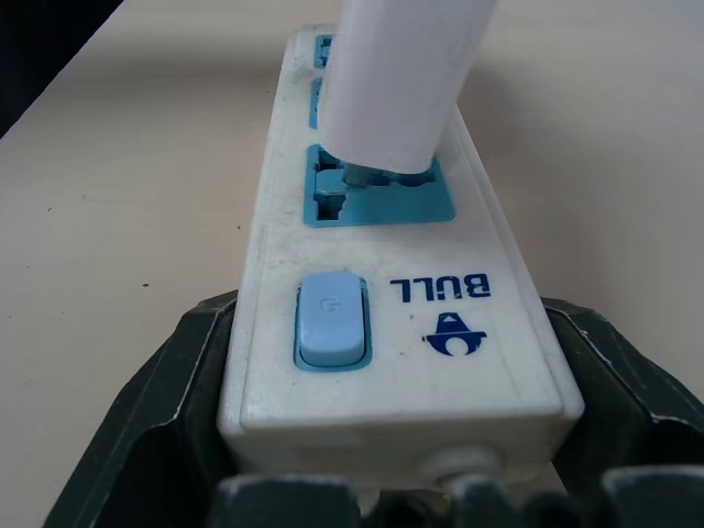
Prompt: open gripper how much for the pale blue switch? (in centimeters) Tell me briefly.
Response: The estimated width of the pale blue switch is 1 centimetre.

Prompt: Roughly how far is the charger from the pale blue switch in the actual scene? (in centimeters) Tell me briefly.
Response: The charger and the pale blue switch sit about 4 centimetres from each other.

